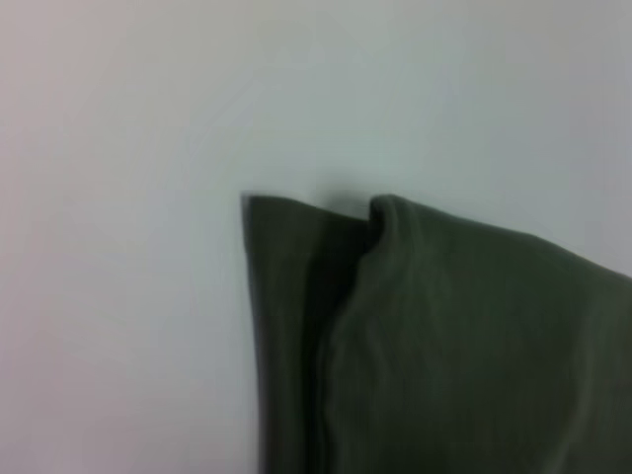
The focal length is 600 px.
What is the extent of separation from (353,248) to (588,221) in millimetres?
209

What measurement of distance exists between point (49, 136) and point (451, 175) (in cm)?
17.9

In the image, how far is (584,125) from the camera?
0.385m

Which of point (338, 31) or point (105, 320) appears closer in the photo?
point (105, 320)

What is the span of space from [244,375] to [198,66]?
0.321 feet

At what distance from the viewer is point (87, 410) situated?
0.153m

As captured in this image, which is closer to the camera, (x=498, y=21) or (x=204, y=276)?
(x=204, y=276)

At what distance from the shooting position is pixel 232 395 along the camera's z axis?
18.1 centimetres

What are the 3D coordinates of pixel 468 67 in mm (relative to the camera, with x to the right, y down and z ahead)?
(79, -87, 302)

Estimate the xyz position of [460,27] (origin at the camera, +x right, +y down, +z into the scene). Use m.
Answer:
(0.075, -0.107, 0.301)

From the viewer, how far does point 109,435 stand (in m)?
0.155

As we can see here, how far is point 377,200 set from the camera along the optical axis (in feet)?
0.774

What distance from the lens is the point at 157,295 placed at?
170 mm

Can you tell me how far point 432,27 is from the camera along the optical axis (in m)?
0.285

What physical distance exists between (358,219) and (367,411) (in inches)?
2.75

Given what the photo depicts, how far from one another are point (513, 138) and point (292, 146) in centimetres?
15.8

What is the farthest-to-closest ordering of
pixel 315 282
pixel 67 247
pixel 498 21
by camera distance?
pixel 498 21 → pixel 315 282 → pixel 67 247

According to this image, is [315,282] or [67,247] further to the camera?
[315,282]

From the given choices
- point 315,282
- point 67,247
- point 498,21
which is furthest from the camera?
point 498,21

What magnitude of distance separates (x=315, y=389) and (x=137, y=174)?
0.090 meters

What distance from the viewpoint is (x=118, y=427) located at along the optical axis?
0.157 meters

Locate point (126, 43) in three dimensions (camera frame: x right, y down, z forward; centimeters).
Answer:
(-5.3, -5.7, 17.5)

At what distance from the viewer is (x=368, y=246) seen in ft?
0.746
